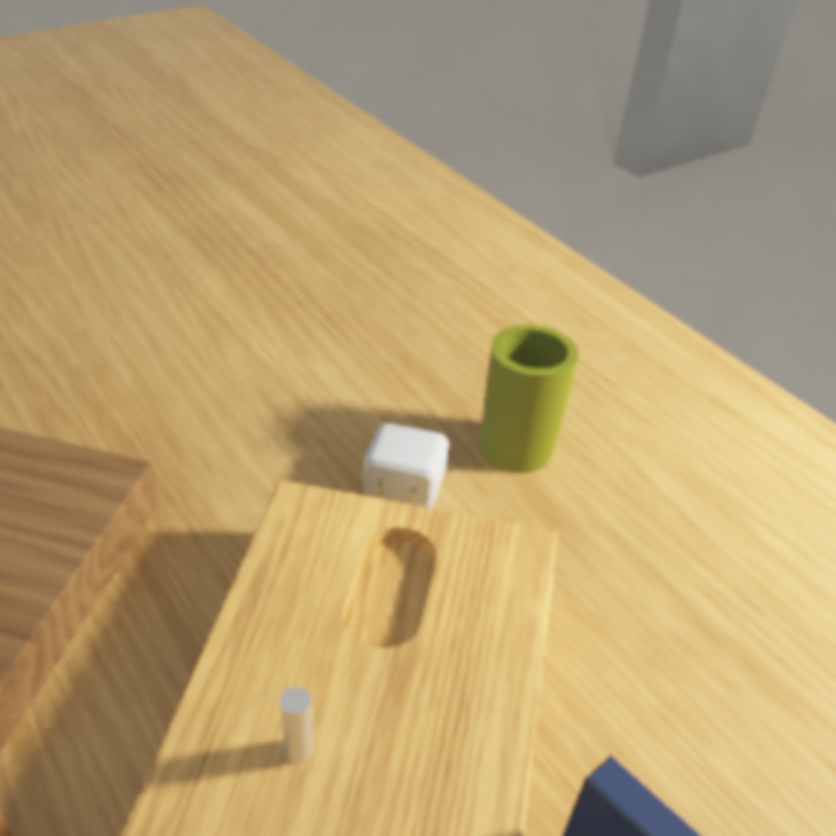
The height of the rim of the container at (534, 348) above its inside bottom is 4.3 centimeters.
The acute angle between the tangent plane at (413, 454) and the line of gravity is 88 degrees.
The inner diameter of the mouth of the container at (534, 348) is 2.5 centimeters.
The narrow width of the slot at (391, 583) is 2.4 centimeters.
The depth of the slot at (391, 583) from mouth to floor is 0.7 centimeters.
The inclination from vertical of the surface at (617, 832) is 0 degrees.
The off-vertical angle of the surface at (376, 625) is 90 degrees.
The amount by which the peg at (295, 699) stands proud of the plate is 2.5 centimeters.
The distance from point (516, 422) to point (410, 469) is 4.7 centimeters.
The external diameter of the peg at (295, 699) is 0.8 centimeters.
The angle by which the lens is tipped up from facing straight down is 50 degrees.
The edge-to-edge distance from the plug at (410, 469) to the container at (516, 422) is 2.0 centimeters.
